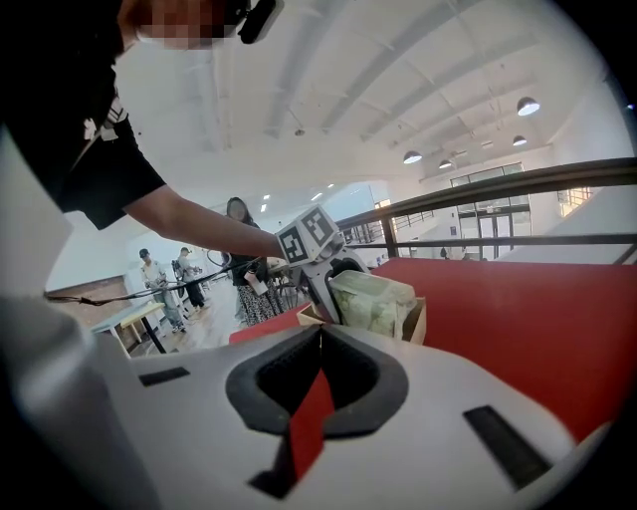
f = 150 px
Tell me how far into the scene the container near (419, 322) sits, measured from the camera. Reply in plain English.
The distance from the camera to the container near (419, 322) is 19.4 centimeters.
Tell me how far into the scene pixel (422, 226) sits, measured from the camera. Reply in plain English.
The distance from the camera to pixel (422, 226) is 573.2 centimeters.
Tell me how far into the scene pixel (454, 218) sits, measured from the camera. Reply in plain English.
The distance from the camera to pixel (454, 218) is 514.8 centimeters.
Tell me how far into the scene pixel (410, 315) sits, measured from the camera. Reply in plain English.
The distance from the camera to pixel (410, 315) is 24.1 centimeters.
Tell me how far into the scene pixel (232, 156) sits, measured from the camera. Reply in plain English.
The distance from the camera to pixel (232, 156) is 292.7 centimeters.
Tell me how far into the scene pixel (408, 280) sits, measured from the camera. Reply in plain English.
The distance from the camera to pixel (408, 280) is 48.9 centimeters.
